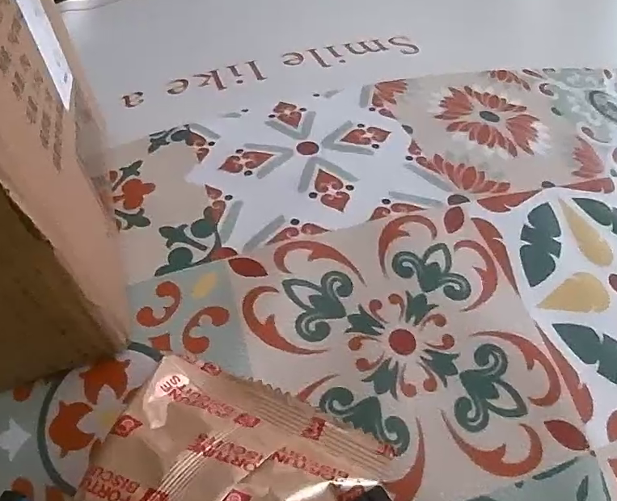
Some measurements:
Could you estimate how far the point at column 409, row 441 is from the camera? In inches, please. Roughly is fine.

5 in

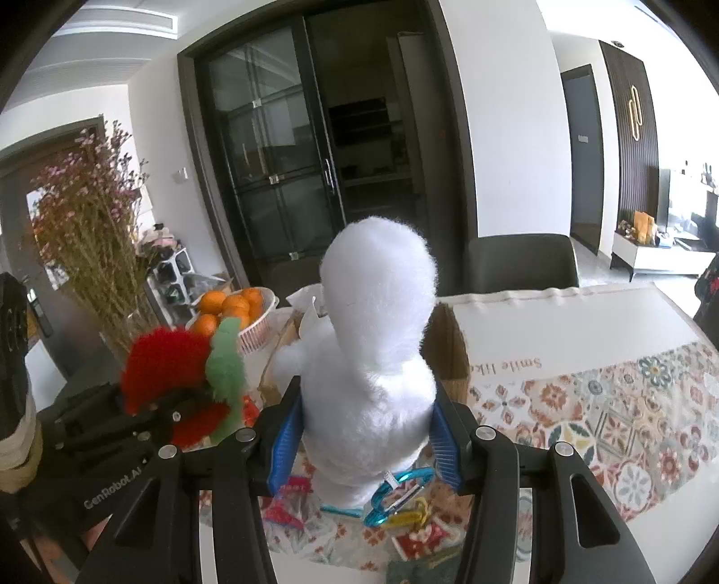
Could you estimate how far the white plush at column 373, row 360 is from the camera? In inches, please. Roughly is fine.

3 in

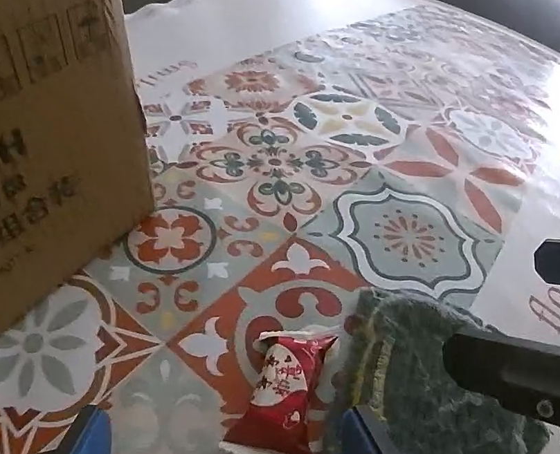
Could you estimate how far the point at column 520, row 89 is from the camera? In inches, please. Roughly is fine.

18 in

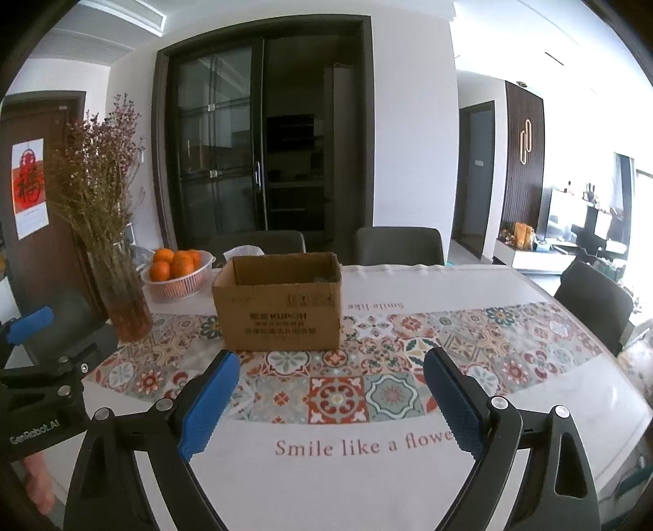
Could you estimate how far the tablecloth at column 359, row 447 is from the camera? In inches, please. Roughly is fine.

12 in

